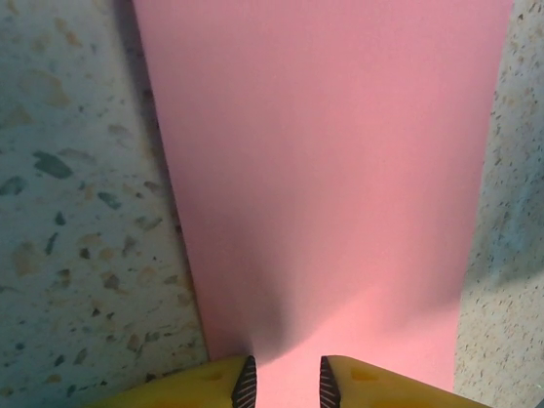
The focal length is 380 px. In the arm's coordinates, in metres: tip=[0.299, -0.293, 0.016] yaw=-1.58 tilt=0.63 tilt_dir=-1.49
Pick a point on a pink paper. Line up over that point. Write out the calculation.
Pink paper: pixel (325, 124)
Spot straight below the gripper: (273, 360)
Error right in the image ≈ 0.013 m
Error up in the image ≈ 0.058 m
Image right, in the arm's axes = (cos(yaw), sin(yaw)) = (cos(-1.58), sin(-1.58)) = (-0.009, -1.000)
Image up, in the arm's axes = (-sin(yaw), cos(yaw)) = (1.000, -0.009)
Move = error right × image right + error up × image up = 0.013 × (-0.009, -1.000) + 0.058 × (1.000, -0.009) = (0.058, -0.014) m
Goal = tip + move = (0.299, -0.293) + (0.058, -0.014) = (0.357, -0.307) m
Length of the move = √(0.058² + (-0.014)²) = 0.060 m
Lined up to begin with (within 0.02 m)? 0.060 ≥ 0.02, so no
